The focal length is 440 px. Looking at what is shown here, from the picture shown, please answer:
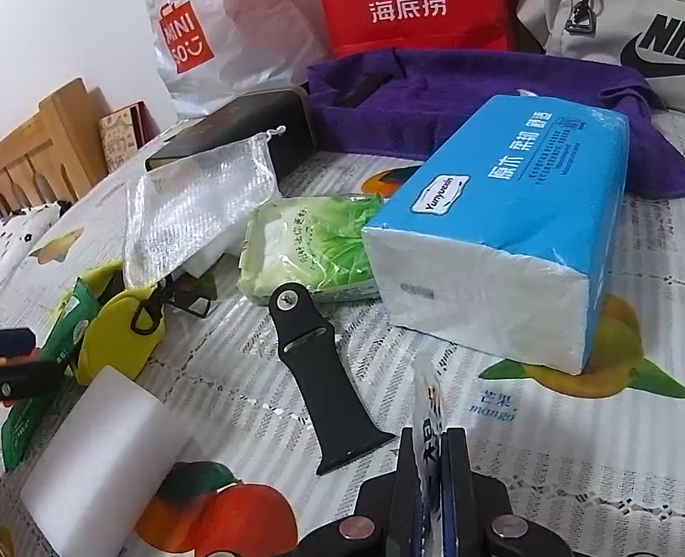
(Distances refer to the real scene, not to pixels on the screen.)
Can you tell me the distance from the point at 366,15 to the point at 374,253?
17.44 inches

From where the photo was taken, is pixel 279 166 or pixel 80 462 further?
pixel 279 166

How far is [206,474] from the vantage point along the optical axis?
0.536 feet

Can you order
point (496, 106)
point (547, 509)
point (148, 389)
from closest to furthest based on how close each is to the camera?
point (547, 509), point (148, 389), point (496, 106)

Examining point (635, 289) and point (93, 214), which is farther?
point (93, 214)

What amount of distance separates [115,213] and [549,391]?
43.9 centimetres

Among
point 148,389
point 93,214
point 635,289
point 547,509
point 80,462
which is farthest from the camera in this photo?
point 93,214

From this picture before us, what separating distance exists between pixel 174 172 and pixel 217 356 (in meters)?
0.133

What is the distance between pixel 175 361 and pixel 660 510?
0.229 m

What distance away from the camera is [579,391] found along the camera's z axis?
145 mm

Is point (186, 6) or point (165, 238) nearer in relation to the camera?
point (165, 238)

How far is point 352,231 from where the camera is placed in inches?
8.63

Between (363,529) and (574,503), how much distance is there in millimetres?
87

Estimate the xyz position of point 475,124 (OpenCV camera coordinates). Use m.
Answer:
(0.067, -0.083, 0.215)

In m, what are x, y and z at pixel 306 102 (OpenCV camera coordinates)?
(-0.035, -0.145, 0.342)

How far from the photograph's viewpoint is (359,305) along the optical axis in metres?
0.214

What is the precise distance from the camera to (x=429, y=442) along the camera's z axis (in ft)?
0.353

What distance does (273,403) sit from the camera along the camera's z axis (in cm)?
18.2

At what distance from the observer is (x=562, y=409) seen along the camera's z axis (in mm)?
142

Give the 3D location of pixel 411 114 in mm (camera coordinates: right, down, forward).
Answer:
(46, -120, 301)

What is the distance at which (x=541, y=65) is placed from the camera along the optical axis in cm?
38.6

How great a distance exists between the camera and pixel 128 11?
724 millimetres

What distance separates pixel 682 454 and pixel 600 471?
1.33 inches
